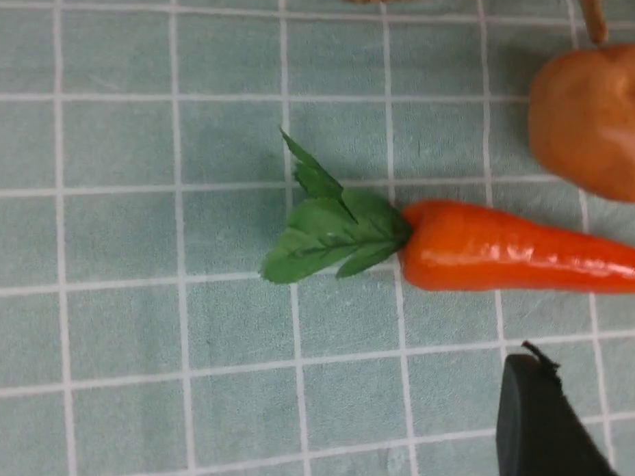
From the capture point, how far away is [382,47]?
11.80 inches

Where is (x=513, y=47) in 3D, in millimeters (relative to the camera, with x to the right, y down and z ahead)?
(99, -96, 307)

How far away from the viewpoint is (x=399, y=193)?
292 millimetres

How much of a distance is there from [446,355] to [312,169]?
0.351 ft

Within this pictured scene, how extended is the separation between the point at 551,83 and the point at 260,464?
8.26 inches

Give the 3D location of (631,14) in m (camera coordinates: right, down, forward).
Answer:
(0.165, -0.118, 0.317)

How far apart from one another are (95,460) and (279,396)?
8.0 centimetres

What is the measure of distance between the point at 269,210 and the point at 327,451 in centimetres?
11.2

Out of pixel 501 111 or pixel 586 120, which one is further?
pixel 501 111

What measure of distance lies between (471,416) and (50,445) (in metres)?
0.183

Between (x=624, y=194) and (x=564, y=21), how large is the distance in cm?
10.7

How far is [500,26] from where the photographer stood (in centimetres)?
30.8

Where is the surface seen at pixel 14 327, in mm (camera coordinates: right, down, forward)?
(-126, 38, 269)

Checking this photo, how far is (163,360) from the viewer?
0.273 metres

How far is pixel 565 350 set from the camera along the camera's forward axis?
29.1 centimetres

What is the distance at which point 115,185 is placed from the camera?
279mm

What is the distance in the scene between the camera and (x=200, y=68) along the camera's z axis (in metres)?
0.289

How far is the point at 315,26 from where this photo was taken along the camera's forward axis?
297 mm

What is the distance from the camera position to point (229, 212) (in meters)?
0.283
